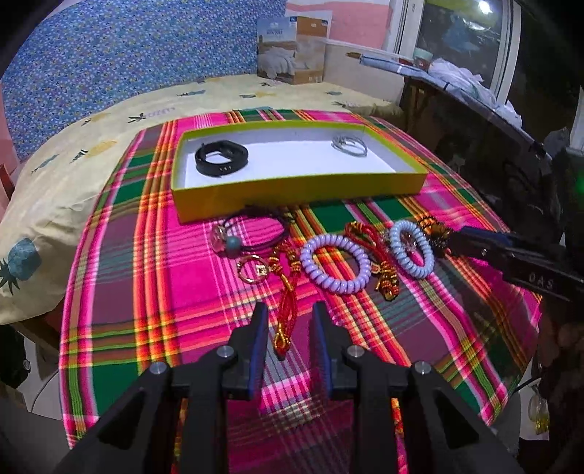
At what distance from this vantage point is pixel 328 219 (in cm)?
19.6

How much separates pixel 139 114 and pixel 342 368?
104.7 centimetres

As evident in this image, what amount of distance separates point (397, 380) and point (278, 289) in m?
0.10

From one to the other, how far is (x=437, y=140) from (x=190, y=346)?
152.1 centimetres

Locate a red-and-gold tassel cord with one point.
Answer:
[288, 303]

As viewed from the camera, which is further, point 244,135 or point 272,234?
point 244,135

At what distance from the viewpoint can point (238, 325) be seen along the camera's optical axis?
4.99 inches

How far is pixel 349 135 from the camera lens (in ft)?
1.03

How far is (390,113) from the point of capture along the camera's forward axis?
0.93 metres

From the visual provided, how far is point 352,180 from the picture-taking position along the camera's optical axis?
197 millimetres

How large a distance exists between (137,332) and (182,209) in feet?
0.33

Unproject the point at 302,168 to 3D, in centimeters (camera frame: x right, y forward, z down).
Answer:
(1.6, 24.7, -9.4)

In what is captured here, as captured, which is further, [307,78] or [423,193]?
[307,78]

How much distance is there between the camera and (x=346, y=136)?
0.31m

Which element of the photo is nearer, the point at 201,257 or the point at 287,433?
the point at 287,433

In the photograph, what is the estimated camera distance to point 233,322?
0.419 ft

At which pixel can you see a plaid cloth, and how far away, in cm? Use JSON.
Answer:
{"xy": [153, 255], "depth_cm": 15.0}

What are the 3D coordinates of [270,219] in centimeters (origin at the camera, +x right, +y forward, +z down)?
(-1.6, 18.7, -2.6)

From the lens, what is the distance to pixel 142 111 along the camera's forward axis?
2.250ft
